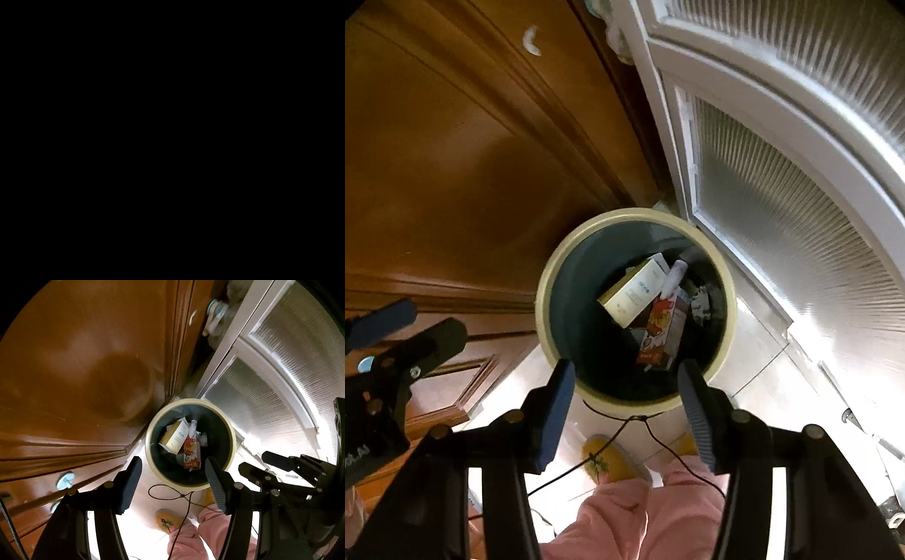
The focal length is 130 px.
(1) Determine whether pixel column 247, row 418 is positioned at a distance of less than 8.3 inches from the camera.
Solution: No.
(2) is pixel column 267, row 419 more distant from the lens than pixel column 185, row 507
Solution: No.
(3) what is distance of pixel column 188, row 514 to the camera
(in inches)
Solution: Approx. 19.9 inches.
(4) Which is farther away in this picture, pixel column 140, row 488 or pixel column 259, row 408?
Solution: Pixel column 140, row 488.
